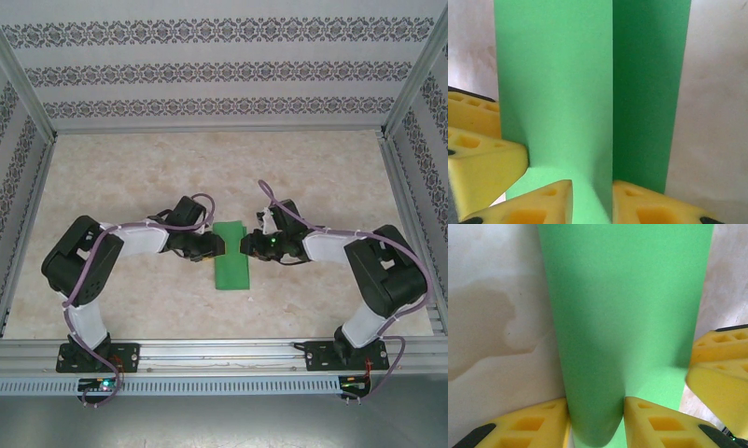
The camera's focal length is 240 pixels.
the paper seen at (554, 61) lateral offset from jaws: left: 16 mm
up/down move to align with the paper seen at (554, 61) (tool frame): up: 43 mm
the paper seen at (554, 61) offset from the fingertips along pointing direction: 32 mm
